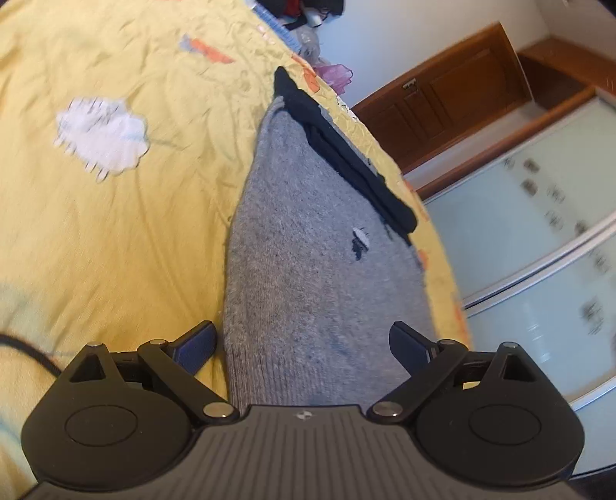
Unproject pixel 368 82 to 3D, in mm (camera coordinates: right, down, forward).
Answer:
(576, -1523, 2140)

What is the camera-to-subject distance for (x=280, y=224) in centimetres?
23.3

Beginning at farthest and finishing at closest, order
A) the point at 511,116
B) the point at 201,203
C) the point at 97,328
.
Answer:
the point at 511,116 → the point at 201,203 → the point at 97,328

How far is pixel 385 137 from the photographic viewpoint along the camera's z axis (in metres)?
2.501

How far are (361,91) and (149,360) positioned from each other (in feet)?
8.752

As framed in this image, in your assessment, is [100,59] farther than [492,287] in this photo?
No

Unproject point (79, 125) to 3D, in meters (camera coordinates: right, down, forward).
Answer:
(-0.129, -0.076, 0.116)

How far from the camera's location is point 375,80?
2.124 meters

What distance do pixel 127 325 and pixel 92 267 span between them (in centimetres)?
3.0

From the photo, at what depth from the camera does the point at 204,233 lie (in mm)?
167

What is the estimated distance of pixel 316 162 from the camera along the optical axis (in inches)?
14.25

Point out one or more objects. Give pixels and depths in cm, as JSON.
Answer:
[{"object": "grey sweater", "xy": [308, 246], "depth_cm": 25.3}]

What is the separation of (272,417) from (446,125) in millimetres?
2989

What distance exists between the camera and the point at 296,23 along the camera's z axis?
57.20 inches

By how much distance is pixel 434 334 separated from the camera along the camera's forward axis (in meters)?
0.444

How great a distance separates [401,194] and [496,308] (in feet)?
2.391

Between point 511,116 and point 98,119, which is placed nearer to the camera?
point 98,119

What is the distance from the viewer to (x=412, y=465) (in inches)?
1.61
